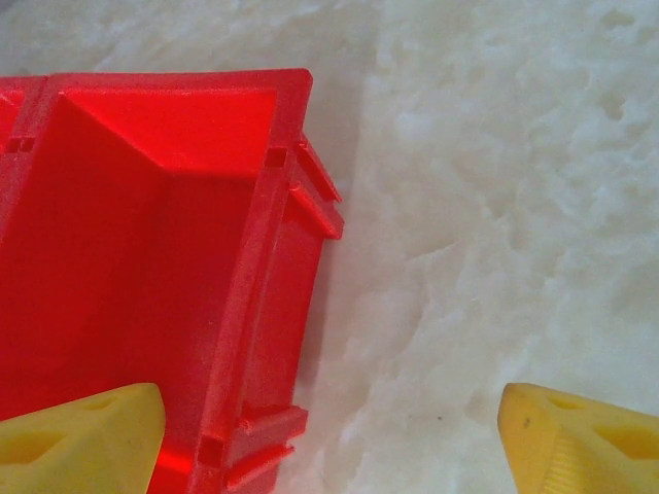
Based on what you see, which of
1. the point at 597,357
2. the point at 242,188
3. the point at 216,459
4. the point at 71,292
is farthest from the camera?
the point at 242,188

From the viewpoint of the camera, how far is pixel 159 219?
0.758 feet

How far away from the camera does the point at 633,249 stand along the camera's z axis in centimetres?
16.6

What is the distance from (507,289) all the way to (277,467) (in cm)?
12.6

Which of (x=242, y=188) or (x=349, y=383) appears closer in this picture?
(x=349, y=383)

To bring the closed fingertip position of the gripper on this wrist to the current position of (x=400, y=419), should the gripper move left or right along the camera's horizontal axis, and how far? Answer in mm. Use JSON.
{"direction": "right", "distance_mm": 29}

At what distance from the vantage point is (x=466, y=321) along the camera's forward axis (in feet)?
0.58

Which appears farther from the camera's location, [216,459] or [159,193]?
[159,193]

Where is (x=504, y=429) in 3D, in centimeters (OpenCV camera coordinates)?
(4.0, 4.1, 9.3)

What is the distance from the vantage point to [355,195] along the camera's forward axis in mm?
206

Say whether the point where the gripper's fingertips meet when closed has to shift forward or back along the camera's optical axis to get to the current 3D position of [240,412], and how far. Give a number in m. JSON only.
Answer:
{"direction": "forward", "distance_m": 0.024}

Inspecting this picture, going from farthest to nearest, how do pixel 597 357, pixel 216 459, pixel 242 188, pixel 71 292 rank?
pixel 242 188
pixel 71 292
pixel 597 357
pixel 216 459

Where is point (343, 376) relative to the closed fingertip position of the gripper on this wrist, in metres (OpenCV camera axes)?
(0.006, 0.021, 0.090)

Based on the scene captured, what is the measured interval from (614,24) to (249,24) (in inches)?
8.01

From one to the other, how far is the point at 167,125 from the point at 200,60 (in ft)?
0.34

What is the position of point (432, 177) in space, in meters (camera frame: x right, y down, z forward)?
(0.051, -0.036, 0.198)

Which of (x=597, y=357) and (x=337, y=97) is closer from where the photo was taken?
(x=597, y=357)

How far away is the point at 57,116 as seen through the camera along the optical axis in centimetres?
16.9

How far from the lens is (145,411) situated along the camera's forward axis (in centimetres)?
8.4

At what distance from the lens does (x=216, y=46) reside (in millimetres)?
261

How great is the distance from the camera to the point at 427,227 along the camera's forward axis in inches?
7.54

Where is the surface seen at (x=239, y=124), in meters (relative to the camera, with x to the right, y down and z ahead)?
(-0.038, -0.054, 0.170)

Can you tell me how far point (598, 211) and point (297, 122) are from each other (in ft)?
0.44

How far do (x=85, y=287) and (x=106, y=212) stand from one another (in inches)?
1.48

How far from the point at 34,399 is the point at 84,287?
51mm

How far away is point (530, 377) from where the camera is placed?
0.16 m

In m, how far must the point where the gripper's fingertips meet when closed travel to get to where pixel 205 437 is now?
0.04
